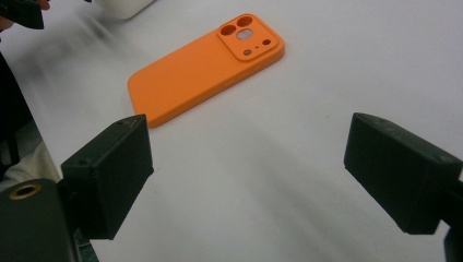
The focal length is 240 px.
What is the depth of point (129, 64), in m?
0.28
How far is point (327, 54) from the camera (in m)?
0.21
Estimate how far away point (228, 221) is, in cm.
15.7
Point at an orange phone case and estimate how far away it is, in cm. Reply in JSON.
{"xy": [204, 68], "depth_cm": 22.6}
